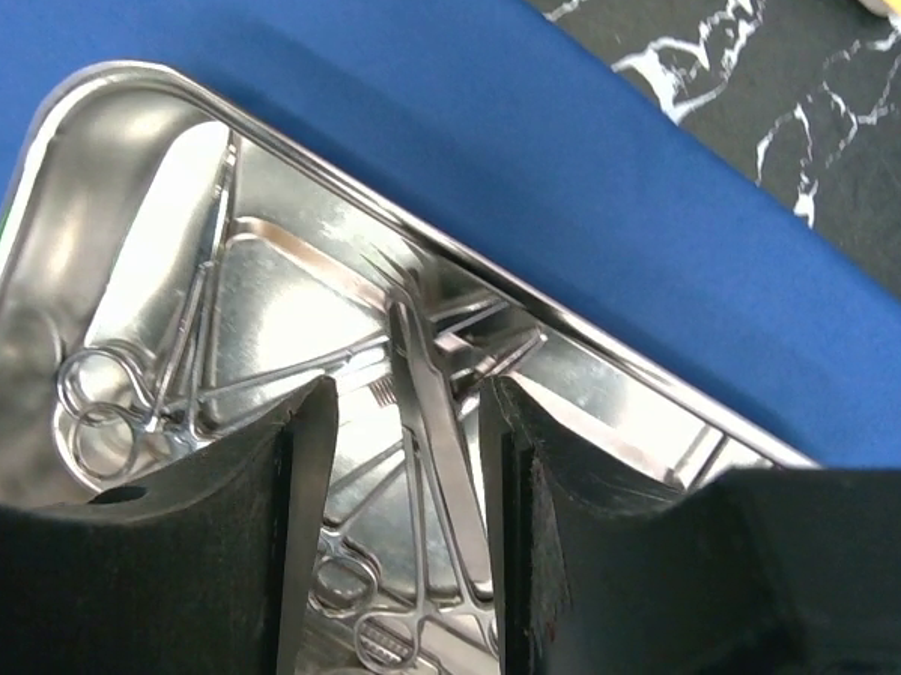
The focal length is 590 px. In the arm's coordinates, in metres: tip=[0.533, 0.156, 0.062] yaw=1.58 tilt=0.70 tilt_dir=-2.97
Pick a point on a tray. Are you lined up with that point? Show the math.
Tray: at (87, 265)
Going straight down, the gripper lands at: (424, 353)
Error right in the picture ≈ -0.102 m
Error up in the picture ≈ 0.027 m
Picture right, in the arm's axes = (cos(yaw), sin(yaw)) = (cos(1.58), sin(1.58)) = (-0.009, 1.000)
Picture up, in the arm's axes = (-sin(yaw), cos(yaw)) = (-1.000, -0.009)
Move = error right * picture right + error up * picture up = -0.102 * (-0.009, 1.000) + 0.027 * (-1.000, -0.009) = (-0.026, -0.102) m
Target = tip + move = (0.533, 0.156) + (-0.026, -0.102) = (0.507, 0.054) m
Length of the move = sqrt((-0.026)^2 + (-0.102)^2) = 0.105 m
Lined up (within 0.02 m)? 0.105 >= 0.02, so no
